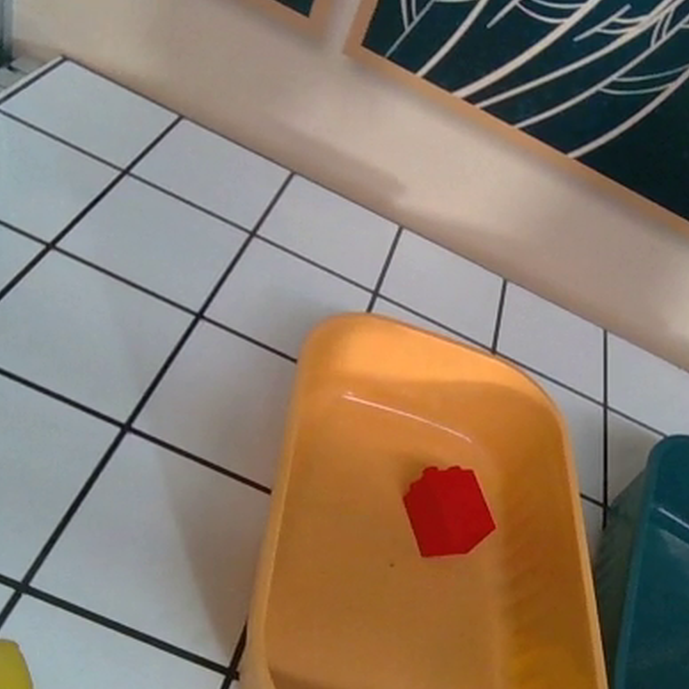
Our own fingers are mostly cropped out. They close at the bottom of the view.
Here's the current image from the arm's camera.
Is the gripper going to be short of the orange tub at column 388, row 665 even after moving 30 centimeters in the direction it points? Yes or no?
no
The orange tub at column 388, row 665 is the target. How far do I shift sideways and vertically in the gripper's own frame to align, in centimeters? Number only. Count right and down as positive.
(0.8, 19.0)
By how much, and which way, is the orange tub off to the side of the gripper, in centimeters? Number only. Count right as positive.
0.8
